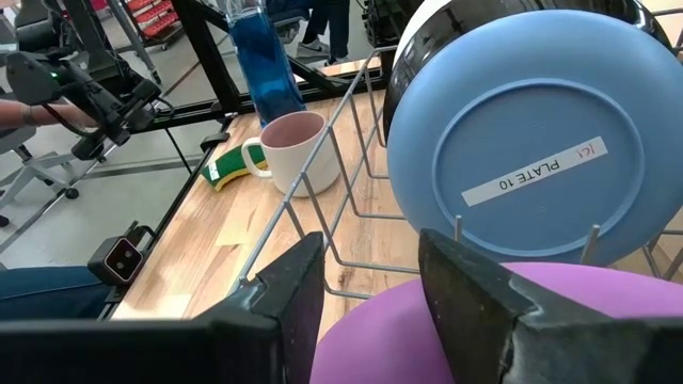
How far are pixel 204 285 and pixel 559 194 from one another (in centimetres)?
38.1

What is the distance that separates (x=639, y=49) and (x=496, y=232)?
119 mm

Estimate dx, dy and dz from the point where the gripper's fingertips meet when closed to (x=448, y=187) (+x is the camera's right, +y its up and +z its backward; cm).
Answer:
(5.6, 2.1, -10.7)

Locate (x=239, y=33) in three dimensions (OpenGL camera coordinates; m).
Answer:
(-0.174, 0.268, -0.586)

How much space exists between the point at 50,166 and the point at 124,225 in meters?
1.27

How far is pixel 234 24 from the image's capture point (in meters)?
0.57

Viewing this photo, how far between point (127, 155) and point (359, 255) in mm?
3011

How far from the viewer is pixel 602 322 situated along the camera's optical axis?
0.04 meters

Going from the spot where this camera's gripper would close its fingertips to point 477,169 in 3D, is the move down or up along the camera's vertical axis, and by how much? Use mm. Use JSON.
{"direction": "up", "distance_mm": 32}

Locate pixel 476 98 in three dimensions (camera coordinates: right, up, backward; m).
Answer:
(0.075, 0.052, -0.192)

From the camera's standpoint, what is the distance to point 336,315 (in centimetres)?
34.7

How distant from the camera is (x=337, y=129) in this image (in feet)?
2.08

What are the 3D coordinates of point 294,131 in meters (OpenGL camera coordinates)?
(-0.071, 0.089, -0.514)

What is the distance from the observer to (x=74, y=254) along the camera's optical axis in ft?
6.41

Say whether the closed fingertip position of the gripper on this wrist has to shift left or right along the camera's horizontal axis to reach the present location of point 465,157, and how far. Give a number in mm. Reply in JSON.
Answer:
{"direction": "right", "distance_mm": 63}

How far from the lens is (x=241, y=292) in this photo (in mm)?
68

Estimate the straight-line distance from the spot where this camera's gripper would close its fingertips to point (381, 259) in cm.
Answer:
28.6

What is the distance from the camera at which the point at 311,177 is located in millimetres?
471

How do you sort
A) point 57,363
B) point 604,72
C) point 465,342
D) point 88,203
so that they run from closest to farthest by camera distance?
point 57,363, point 465,342, point 604,72, point 88,203

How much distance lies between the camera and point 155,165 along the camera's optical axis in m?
2.54

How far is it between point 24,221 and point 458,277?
3.19 metres

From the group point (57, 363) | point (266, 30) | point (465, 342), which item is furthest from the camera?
point (266, 30)

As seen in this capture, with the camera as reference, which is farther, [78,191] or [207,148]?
[78,191]

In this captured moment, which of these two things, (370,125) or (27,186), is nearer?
(370,125)

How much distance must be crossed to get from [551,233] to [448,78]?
0.370 ft

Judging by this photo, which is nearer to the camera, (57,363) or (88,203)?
(57,363)

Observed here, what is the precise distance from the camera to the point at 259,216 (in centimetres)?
49.7
